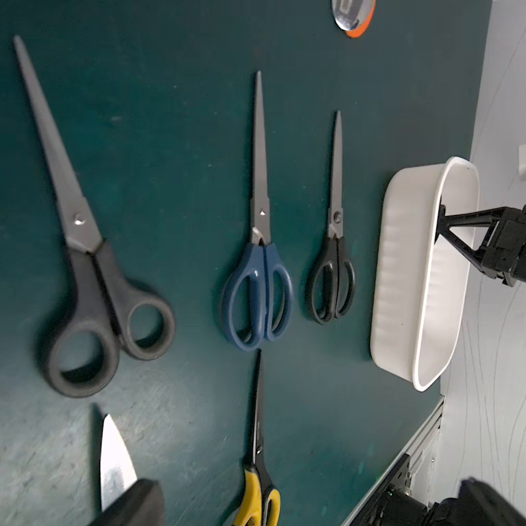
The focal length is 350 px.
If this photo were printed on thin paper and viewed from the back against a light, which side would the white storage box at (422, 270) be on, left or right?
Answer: left
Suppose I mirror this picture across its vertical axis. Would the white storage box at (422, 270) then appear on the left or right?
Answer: left
